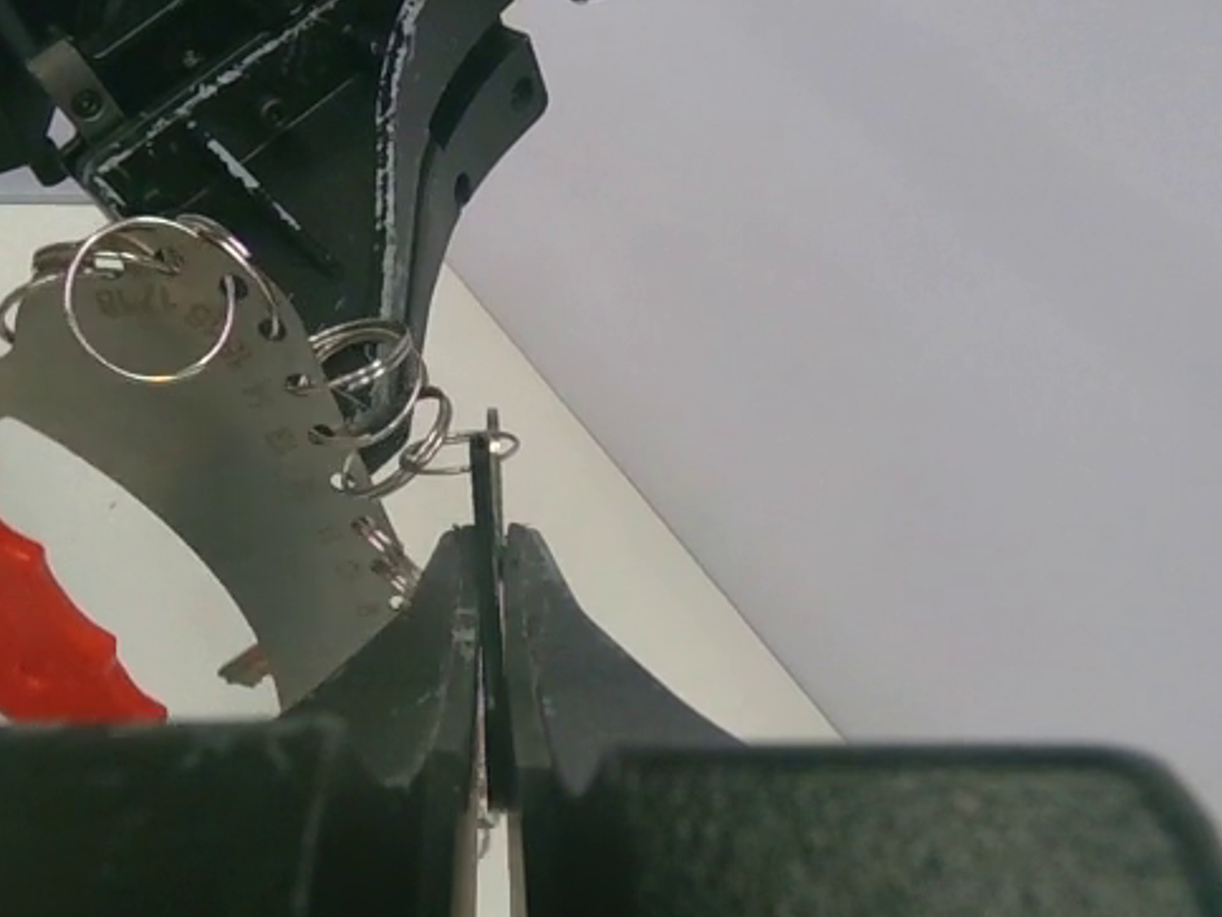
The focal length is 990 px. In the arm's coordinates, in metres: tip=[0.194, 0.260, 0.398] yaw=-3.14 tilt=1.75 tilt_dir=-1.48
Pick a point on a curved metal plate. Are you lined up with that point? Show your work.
Curved metal plate: at (236, 463)
Going straight down, the gripper lands: below the image
Gap right in the image ≈ -0.039 m
Gap up in the image ≈ 0.010 m
Image right, in the arm's axes = (cos(yaw), sin(yaw)) = (cos(-3.14), sin(-3.14)) = (-1.000, -0.002)
Image up, in the arm's axes = (-sin(yaw), cos(yaw)) = (0.002, -1.000)
Move = gap right * image right + gap up * image up = -0.039 * (-1.000, -0.002) + 0.010 * (0.002, -1.000) = (0.039, -0.010) m
New position = tip + move = (0.194, 0.260) + (0.039, -0.010) = (0.233, 0.250) m
Distance to move = sqrt(0.039^2 + (-0.010)^2) = 0.040 m
Lined up (within 0.02 m)? 0.040 >= 0.02, so no
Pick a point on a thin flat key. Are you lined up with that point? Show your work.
Thin flat key: at (488, 481)
Going straight down, the gripper lands: below the image
Gap right in the image ≈ -0.003 m
Gap up in the image ≈ 0.010 m
Image right, in the arm's axes = (cos(yaw), sin(yaw)) = (cos(-3.14), sin(-3.14)) = (-1.000, -0.002)
Image up, in the arm's axes = (-sin(yaw), cos(yaw)) = (0.002, -1.000)
Move = gap right * image right + gap up * image up = -0.003 * (-1.000, -0.002) + 0.010 * (0.002, -1.000) = (0.003, -0.010) m
New position = tip + move = (0.194, 0.260) + (0.003, -0.010) = (0.197, 0.250) m
Distance to move = sqrt(0.003^2 + (-0.010)^2) = 0.010 m
Lined up (within 0.02 m)? 0.010 < 0.02, so yes
